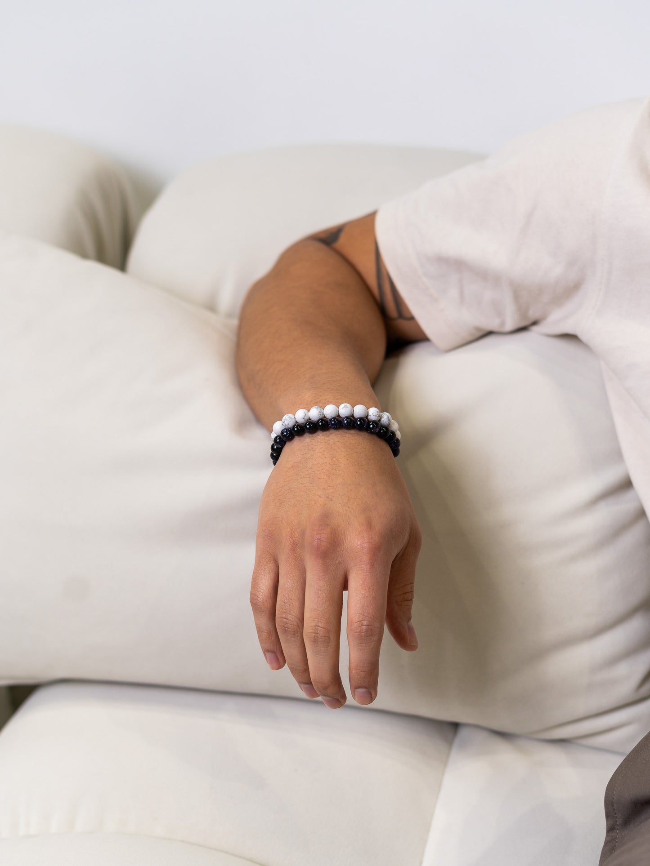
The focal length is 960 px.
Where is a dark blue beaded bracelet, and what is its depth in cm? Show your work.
Pixel: (333, 424)
Edge pixels: (274, 437), (393, 431)
Size in the image = sqrt((393 - 274)^2 + (437 - 431)^2) = 119 px
True size: about 6.8 cm
Depth = focal length * true size / size in the image = 960 * 6.8 / 119 = 54.9 cm
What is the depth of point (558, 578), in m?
0.59
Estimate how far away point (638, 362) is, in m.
0.57
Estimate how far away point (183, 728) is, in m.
0.62
